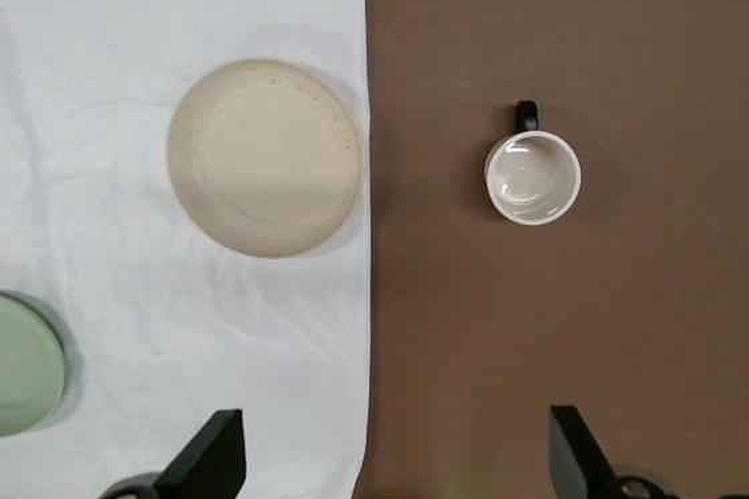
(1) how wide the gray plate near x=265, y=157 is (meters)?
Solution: 0.227 m
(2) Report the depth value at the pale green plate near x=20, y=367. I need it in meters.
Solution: 0.666 m
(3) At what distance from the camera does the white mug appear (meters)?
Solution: 0.607 m
